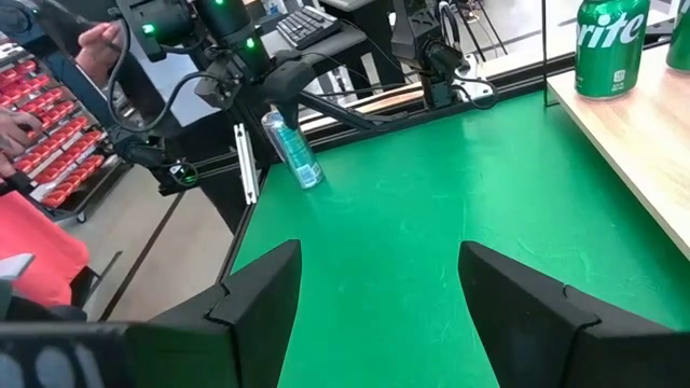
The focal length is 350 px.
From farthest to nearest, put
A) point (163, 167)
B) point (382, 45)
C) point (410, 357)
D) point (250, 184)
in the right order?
point (382, 45), point (163, 167), point (250, 184), point (410, 357)

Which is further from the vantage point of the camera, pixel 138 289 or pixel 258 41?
pixel 138 289

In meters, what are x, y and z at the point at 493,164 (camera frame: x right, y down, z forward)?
(0.207, -0.043, 0.498)

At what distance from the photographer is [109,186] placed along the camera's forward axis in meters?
3.377

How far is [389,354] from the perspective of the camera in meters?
0.345

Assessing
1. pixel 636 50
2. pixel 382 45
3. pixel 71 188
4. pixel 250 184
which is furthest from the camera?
pixel 71 188

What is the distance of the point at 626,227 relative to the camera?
35.6 centimetres

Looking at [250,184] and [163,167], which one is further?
[163,167]

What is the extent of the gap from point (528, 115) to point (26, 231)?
243.3cm

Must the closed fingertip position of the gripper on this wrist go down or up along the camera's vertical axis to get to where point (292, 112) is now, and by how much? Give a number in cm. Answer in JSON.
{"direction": "up", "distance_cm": 14.3}

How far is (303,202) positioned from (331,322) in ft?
0.796

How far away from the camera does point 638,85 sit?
1.417ft

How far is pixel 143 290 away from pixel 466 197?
212.5cm

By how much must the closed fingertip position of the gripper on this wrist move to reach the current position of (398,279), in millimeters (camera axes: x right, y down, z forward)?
(48, 82, 300)

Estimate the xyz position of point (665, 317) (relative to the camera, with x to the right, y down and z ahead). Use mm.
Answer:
(263, 102, 286)

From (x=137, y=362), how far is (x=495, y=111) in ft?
2.086

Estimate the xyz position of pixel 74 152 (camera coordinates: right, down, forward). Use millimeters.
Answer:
(-2472, -378, 3112)

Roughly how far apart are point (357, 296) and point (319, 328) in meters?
0.056

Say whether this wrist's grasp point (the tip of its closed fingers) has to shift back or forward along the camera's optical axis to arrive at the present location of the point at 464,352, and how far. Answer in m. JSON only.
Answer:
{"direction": "forward", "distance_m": 0.212}

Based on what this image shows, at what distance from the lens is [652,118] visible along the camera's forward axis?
388mm

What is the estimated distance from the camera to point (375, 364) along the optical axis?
0.342 metres

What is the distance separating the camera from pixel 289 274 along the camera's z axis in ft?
0.301

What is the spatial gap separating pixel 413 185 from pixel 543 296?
18.03 inches

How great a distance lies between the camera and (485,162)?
1.657ft

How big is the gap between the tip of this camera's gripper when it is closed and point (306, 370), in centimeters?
30.8

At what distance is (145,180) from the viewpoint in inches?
128.47

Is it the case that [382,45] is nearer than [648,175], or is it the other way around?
[648,175]
